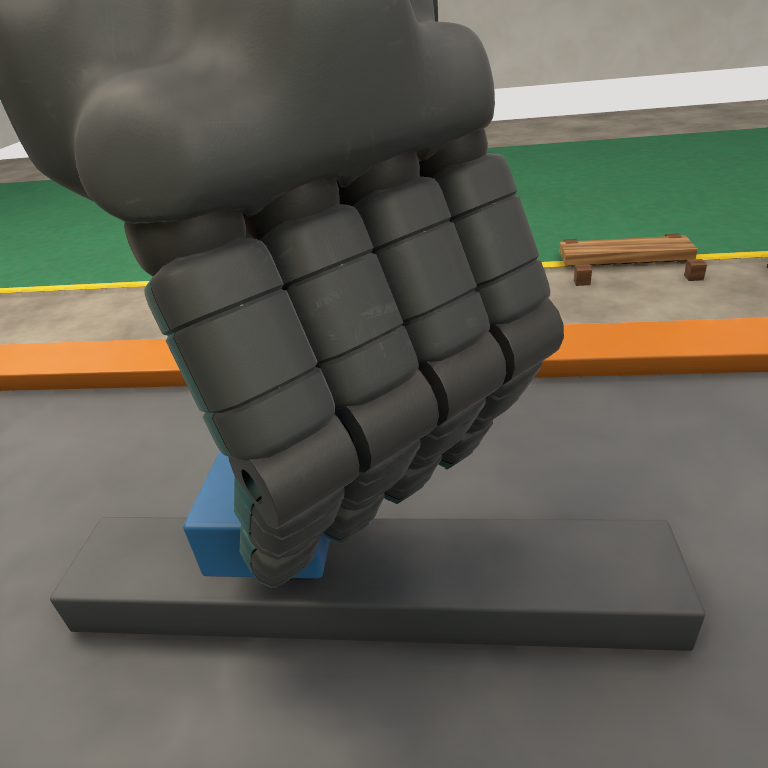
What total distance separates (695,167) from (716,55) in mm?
4077

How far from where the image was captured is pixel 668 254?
2.544 metres

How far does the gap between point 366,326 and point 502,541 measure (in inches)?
6.17

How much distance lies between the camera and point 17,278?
3.141 meters

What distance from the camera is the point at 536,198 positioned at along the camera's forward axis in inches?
136.31

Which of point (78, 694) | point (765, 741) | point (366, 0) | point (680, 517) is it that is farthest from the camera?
point (680, 517)

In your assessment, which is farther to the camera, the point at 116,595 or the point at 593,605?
the point at 116,595

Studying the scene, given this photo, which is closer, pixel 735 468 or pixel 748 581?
pixel 748 581

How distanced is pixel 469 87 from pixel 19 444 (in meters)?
0.390

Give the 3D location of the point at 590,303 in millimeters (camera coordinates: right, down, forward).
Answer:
(824, -321, 2345)

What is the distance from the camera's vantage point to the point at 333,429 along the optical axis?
147 millimetres

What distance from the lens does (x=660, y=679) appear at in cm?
23.5

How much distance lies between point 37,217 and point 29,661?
182.08 inches

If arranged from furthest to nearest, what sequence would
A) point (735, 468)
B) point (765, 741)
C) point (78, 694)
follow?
point (735, 468) → point (78, 694) → point (765, 741)

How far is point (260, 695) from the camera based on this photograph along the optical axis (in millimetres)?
244

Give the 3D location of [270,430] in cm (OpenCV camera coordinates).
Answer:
(-2.6, 1.1, 13.6)

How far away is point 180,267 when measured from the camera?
12.8 cm

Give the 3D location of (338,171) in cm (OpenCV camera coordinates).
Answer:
(-1.1, -5.2, 14.4)

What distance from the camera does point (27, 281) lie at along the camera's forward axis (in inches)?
121.69

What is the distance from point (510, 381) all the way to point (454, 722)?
13.7 cm

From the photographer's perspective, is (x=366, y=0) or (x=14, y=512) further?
(x=14, y=512)

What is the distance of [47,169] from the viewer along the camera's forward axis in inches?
5.64

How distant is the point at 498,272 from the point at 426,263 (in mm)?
27
